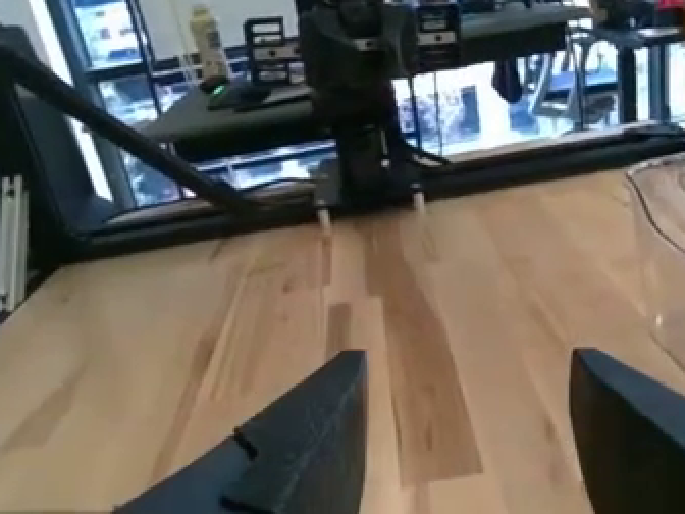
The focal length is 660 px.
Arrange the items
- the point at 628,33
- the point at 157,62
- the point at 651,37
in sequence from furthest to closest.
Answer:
the point at 157,62 > the point at 628,33 > the point at 651,37

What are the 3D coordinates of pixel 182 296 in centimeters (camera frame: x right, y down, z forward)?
(-14.7, 3.7, 63.5)

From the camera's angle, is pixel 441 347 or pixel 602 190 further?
pixel 602 190

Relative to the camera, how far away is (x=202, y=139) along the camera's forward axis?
113.4 cm

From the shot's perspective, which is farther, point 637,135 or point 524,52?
point 524,52

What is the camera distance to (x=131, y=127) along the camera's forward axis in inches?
28.88

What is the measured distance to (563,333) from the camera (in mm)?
442

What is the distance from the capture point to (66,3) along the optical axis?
3.623 m

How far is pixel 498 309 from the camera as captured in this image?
1.612 feet

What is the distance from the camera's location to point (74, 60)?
371.8cm

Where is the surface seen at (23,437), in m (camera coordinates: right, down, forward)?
(-0.211, 0.121, 0.462)

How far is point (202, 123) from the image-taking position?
1153 millimetres

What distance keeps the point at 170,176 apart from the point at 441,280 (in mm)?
348

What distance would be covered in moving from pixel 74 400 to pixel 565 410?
34.4 cm

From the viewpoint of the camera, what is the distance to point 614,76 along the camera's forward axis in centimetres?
322.2

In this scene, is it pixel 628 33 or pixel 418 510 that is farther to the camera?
pixel 628 33

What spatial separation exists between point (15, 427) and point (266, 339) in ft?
0.588

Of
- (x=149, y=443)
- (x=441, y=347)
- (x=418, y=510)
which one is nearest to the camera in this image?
(x=418, y=510)

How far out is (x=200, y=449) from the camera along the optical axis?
40.6cm

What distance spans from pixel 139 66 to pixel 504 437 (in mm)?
3672

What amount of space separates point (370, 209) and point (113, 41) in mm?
3328

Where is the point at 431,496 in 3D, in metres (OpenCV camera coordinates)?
(0.045, 0.120, 0.327)

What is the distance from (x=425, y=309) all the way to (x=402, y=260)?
107 mm
